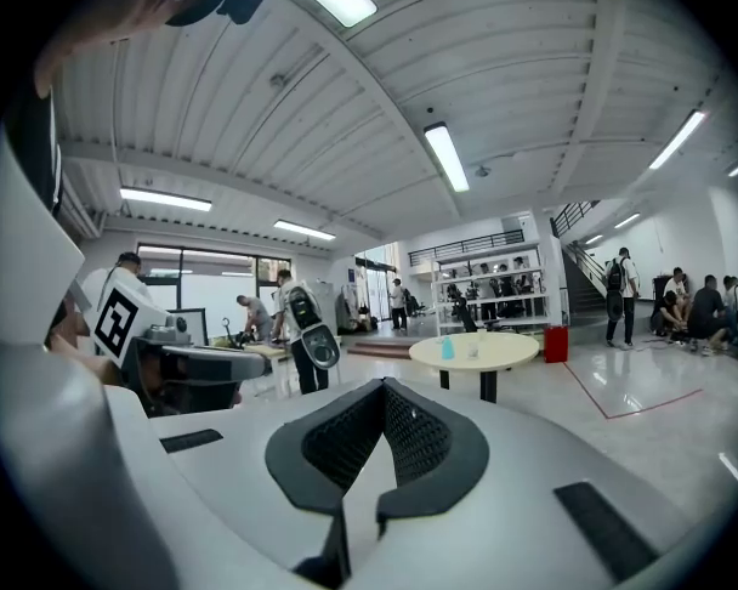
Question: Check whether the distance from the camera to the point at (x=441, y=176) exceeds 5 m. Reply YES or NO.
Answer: NO.

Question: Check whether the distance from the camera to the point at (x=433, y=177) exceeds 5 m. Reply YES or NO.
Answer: NO.

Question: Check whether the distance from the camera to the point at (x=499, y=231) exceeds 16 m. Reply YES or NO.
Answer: NO.

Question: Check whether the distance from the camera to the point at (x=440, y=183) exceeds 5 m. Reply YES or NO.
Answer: NO.

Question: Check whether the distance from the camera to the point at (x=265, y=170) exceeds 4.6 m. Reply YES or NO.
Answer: NO.

